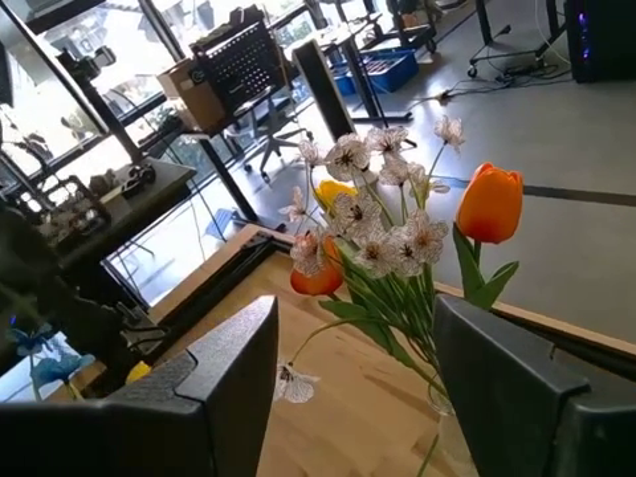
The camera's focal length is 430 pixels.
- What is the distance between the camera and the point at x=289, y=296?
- around 2.6ft
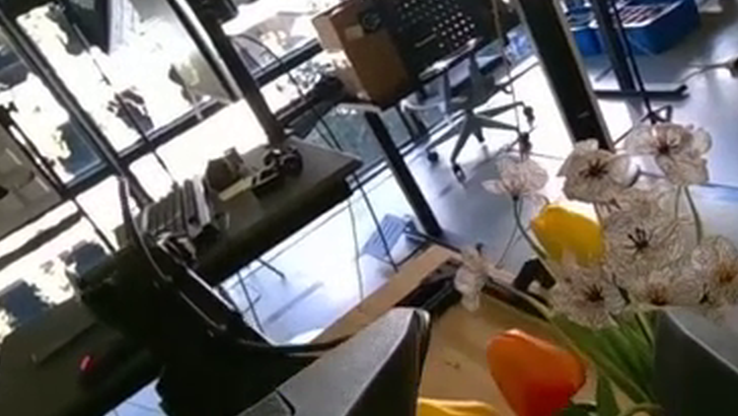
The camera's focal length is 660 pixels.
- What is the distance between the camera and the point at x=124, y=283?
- around 1.7ft
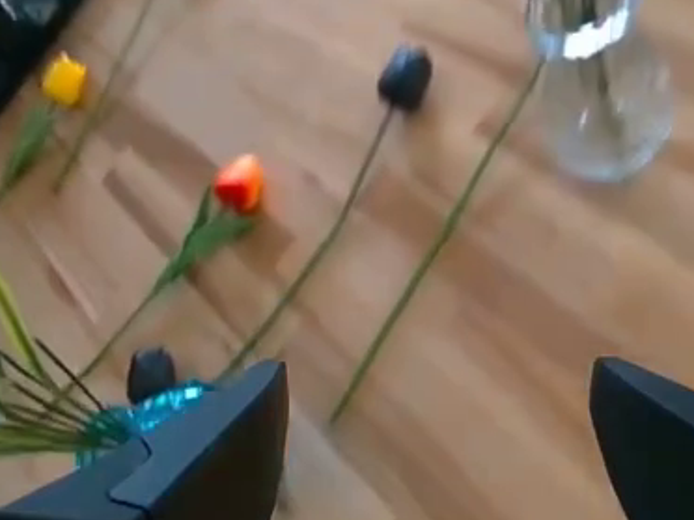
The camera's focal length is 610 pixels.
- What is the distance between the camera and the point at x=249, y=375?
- around 0.3ft
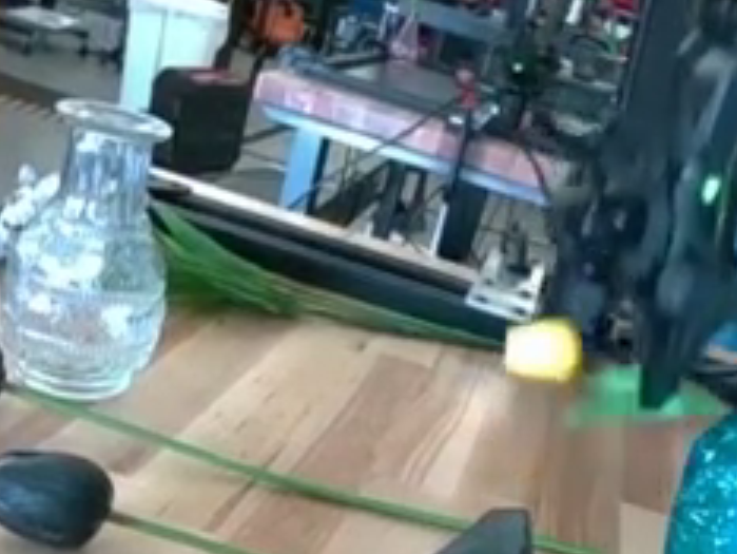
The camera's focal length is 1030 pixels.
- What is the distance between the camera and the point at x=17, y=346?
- around 1.7ft
